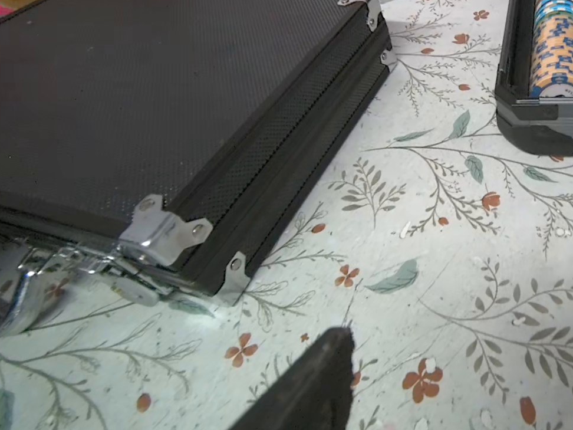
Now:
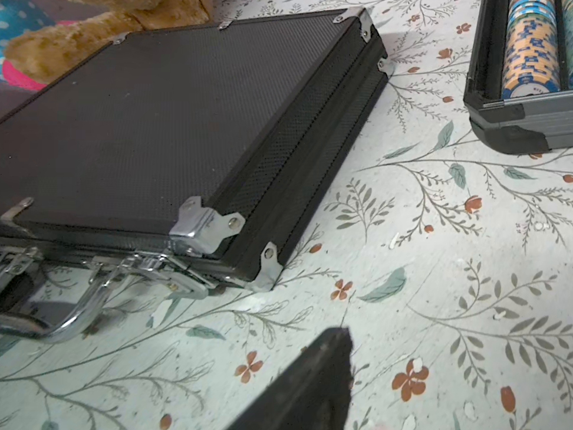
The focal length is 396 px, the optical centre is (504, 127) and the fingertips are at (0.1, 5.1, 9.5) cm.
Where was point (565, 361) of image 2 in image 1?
out of view
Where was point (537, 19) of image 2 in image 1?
[569, 18]
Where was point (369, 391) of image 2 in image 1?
[377, 388]
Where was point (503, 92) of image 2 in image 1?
[532, 89]
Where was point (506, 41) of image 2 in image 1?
[535, 36]
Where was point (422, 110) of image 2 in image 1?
[437, 95]
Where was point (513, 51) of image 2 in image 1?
[544, 48]
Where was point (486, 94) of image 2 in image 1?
[517, 89]
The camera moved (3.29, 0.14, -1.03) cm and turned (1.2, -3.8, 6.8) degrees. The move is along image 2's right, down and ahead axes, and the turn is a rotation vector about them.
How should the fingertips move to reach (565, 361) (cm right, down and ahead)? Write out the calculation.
Same point in image 1: out of view, so can't triangulate
Estimated depth ≈ 18.1 cm
Right of the camera ≈ 2.8 cm
Down from the camera ≈ 10.0 cm
Offset = (right, down, depth) - fingertips = (2.8, 10.0, 18.1) - (0.1, 5.1, 9.5) = (2.7, 4.9, 8.6) cm
If I closed now, would that point be between the fingertips? no
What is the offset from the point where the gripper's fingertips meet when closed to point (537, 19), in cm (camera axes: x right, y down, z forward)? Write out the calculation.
Same point in image 1: (569, 18)
Lens distortion: small
Corrected for the turn = (569, 18) rotated by (-1.2, 3.8, -6.8) degrees = (583, 17)
Disparity in x = 583 - 537 = 46 px
Pixels from centre = 583 - 504 = 79 px
Depth = (focal length * move right - pixels from centre * move ahead) / disparity = (396 * 3.29 - 79 * (-1.03)) / 46 = (1302.84 - (-81.37)) / 46 = 1384.21 / 46 = 30.1 cm
Right of the camera ≈ 2.5 cm
Down from the camera ≈ -7.6 cm
Offset = (right, down, depth) - fingertips = (2.5, -7.6, 30.1) - (0.1, 5.1, 9.5) = (2.4, -12.7, 20.6) cm
If I closed now, would that point be between the fingertips? no
